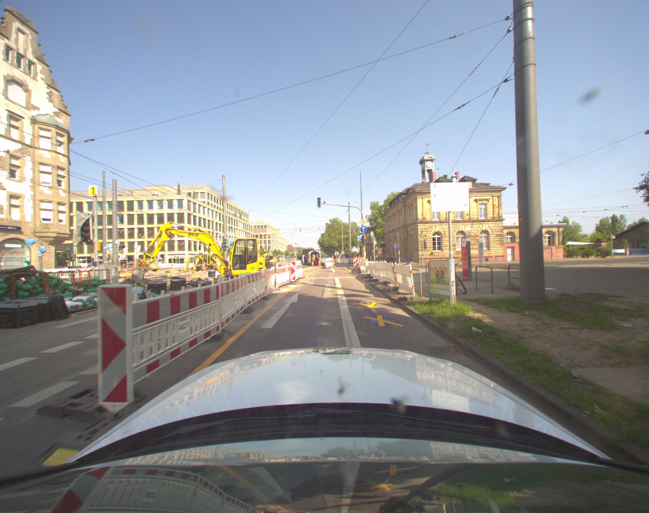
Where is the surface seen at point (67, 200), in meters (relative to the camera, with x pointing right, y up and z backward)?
(-27.31, 5.63, -25.33)

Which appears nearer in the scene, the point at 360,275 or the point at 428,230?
the point at 360,275

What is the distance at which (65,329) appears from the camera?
5.17 m

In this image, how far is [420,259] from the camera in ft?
112

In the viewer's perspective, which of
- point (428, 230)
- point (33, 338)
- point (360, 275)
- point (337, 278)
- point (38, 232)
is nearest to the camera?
point (33, 338)

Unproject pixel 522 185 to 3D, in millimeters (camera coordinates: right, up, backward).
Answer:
(4669, 1653, -5857)

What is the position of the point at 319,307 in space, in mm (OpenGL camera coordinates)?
(-284, -1562, -7360)

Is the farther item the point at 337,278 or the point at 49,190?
the point at 49,190

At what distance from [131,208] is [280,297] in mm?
78518

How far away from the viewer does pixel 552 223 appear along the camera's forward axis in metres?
39.1

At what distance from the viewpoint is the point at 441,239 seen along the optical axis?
113 ft

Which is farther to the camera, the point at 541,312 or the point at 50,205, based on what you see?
the point at 50,205

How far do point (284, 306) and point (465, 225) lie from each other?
113ft

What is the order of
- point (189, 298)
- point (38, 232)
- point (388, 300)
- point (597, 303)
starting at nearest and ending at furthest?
point (189, 298) → point (597, 303) → point (388, 300) → point (38, 232)

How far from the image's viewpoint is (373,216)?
79.3 m

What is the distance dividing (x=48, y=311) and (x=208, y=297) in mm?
5148

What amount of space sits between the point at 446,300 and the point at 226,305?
214 inches

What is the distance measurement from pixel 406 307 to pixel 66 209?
35286 millimetres

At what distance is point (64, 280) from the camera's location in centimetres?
832

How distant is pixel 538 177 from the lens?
579 cm

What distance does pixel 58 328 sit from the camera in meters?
5.27

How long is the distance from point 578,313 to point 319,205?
17.6 meters

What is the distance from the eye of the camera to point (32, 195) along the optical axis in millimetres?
23122
